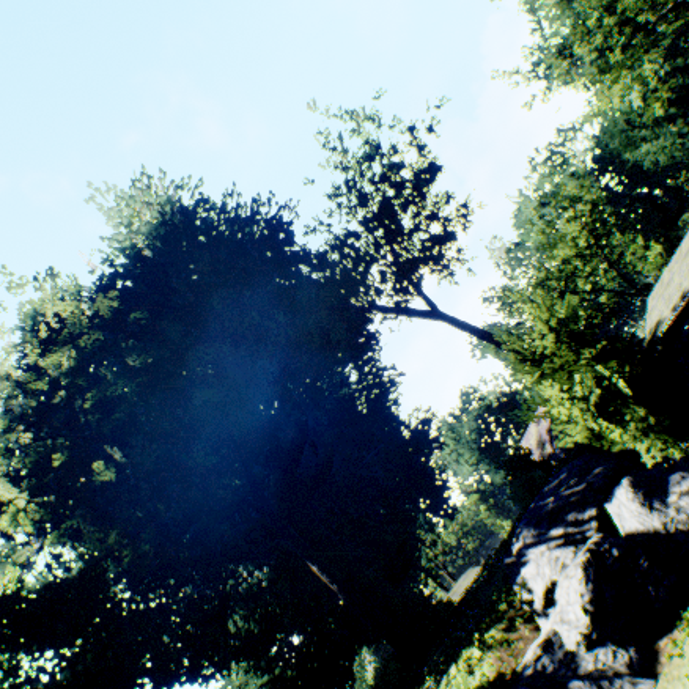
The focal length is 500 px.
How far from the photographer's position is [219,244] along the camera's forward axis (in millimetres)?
25715

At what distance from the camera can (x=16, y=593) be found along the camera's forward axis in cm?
2301

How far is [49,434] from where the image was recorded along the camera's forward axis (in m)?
23.3

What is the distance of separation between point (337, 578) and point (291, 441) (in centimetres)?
868

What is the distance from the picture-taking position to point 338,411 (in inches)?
1609

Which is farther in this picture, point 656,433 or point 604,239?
point 604,239

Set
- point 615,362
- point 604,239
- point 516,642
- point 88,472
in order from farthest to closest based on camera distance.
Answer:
point 604,239 → point 88,472 → point 516,642 → point 615,362

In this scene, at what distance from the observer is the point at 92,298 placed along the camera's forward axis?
24.9m

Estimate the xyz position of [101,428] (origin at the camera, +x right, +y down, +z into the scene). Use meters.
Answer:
(-11.51, 3.93, 22.45)

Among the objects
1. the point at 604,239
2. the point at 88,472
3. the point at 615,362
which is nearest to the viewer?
the point at 615,362

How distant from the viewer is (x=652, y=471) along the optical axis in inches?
491

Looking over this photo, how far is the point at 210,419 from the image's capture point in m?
25.6

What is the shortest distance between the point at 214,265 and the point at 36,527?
1973cm

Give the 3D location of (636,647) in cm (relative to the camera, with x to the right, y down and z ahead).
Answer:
(518, 548, 986)

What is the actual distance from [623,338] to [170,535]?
62.9 feet

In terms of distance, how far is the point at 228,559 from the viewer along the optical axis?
82.9 feet

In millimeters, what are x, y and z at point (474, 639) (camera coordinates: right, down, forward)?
(3144, 7425, 13229)

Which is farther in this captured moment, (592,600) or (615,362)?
(592,600)

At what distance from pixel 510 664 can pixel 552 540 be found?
2893 mm

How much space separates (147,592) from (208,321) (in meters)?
12.9

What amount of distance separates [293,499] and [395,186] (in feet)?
59.0

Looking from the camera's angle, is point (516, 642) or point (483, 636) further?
point (483, 636)

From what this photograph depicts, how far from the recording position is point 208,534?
22.6m
